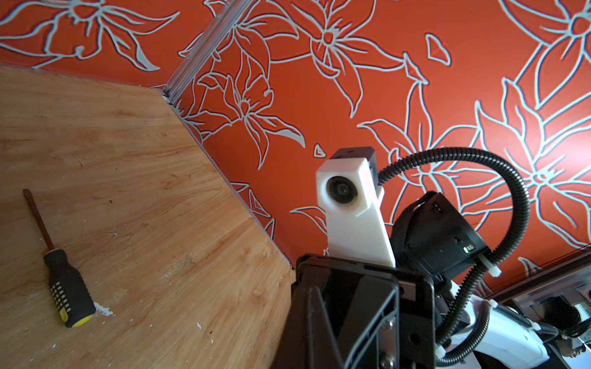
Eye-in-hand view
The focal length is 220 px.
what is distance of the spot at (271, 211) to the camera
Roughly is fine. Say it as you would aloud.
twenty-nine inches
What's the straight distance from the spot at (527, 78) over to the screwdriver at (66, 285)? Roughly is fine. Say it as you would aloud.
thirty-four inches
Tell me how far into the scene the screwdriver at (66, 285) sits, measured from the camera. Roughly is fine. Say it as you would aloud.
eleven inches
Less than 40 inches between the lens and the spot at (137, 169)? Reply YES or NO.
YES
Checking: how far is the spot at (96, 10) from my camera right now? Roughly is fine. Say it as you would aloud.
seventeen inches
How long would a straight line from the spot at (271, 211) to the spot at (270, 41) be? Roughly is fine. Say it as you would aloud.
nineteen inches
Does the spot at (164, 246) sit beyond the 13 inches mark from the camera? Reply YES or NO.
YES
